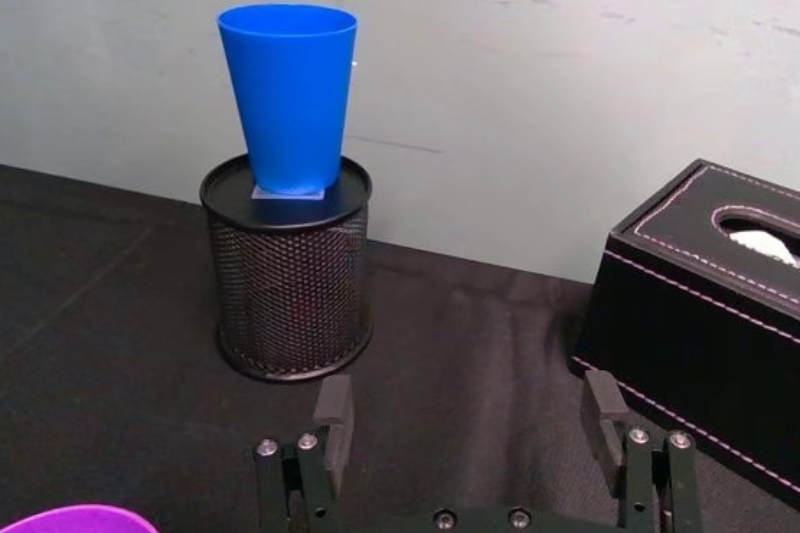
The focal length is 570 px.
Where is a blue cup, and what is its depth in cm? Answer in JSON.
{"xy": [287, 51], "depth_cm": 23.6}
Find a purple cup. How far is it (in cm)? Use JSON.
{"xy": [85, 529], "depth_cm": 18.0}
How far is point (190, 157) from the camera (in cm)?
77.4
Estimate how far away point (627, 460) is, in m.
0.131
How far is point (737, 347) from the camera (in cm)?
24.8
